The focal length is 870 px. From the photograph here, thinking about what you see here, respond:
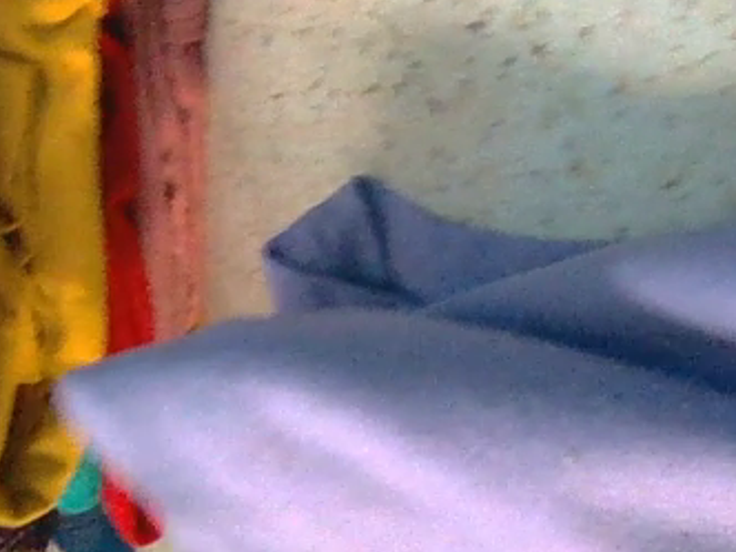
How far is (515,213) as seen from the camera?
160 millimetres

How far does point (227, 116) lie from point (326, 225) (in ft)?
0.28

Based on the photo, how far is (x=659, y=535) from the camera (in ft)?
0.37

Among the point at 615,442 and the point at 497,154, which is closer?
the point at 615,442

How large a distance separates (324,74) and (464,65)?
0.188 feet

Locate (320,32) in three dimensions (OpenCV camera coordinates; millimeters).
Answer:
(-12, -61, 217)

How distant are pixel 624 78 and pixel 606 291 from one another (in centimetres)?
3.6

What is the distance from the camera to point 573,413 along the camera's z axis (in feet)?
0.38

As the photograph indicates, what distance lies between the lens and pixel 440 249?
0.18 m

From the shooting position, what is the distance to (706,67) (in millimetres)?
121

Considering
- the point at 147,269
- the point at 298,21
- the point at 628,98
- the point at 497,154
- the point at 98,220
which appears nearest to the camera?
the point at 628,98

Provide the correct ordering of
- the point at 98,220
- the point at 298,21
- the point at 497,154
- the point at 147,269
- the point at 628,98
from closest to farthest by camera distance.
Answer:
1. the point at 628,98
2. the point at 497,154
3. the point at 298,21
4. the point at 98,220
5. the point at 147,269

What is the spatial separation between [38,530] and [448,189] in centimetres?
33.9

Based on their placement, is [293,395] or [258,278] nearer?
[293,395]

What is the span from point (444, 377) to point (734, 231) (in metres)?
0.04

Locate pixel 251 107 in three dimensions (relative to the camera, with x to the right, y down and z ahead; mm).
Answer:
(-34, -50, 258)

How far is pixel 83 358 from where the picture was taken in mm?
280

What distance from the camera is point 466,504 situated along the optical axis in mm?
130

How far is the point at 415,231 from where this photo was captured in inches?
7.32

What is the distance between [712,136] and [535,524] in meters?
0.06

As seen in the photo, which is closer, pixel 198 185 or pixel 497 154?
pixel 497 154

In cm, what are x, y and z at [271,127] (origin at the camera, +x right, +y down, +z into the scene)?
(-2.7, -4.2, 24.8)

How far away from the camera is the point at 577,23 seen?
14.2 cm
